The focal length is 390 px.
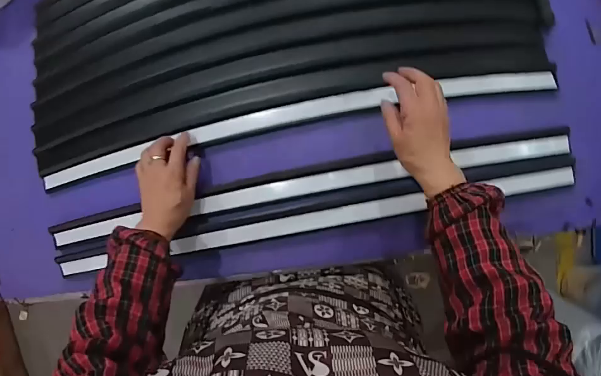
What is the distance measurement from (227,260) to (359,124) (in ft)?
0.844

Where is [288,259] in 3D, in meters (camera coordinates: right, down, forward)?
(-0.017, 0.098, 0.525)

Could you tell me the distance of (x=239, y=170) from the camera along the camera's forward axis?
52.1 centimetres

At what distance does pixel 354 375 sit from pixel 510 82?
44.0 cm

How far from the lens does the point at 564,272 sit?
1147mm

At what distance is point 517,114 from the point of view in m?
0.466

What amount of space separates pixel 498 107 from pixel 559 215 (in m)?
0.183

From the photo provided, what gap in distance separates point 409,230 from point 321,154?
0.154 metres

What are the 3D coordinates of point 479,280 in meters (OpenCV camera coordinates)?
(0.161, 0.080, 0.317)

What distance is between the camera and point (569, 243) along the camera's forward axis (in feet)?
3.739

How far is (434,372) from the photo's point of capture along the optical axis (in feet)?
0.694

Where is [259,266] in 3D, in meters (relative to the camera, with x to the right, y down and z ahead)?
(-0.058, 0.108, 0.531)

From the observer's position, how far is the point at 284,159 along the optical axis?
511mm

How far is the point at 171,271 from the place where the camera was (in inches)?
16.56

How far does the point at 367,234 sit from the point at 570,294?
104.6cm

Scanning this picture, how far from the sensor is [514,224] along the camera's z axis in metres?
0.487

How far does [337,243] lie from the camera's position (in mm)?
514

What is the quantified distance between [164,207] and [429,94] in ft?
1.068
